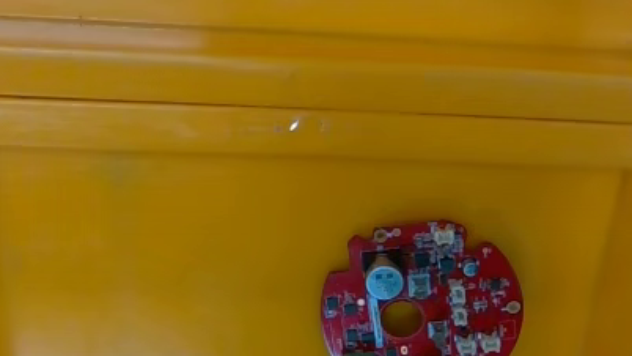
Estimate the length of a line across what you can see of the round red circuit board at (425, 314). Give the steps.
Actual size ≈ 8.8 cm
Edge pixels: (338, 271), (506, 355)
Size in pixels = √((506 − 338)² + (355 − 271)²) = 188 px
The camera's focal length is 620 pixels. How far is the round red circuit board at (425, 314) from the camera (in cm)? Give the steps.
Depth = focal length × actual size / size in pixels = 620 × 8.8 / 188 = 29.0 cm
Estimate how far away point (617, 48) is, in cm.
25.4
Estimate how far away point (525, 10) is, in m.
0.248
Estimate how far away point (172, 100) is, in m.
0.190
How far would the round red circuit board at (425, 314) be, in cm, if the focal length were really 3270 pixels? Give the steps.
Depth = focal length × actual size / size in pixels = 3270 × 8.8 / 188 = 153.1 cm
